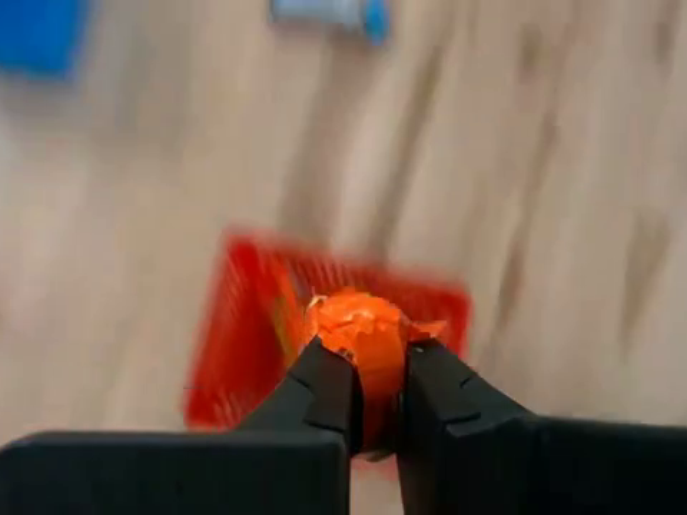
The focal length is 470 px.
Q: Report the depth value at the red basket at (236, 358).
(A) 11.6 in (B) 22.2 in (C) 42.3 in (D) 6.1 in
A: (A)
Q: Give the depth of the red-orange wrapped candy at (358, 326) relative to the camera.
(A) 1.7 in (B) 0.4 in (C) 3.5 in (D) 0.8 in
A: (C)
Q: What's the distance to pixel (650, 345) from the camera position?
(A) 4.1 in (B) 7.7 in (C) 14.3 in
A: (C)
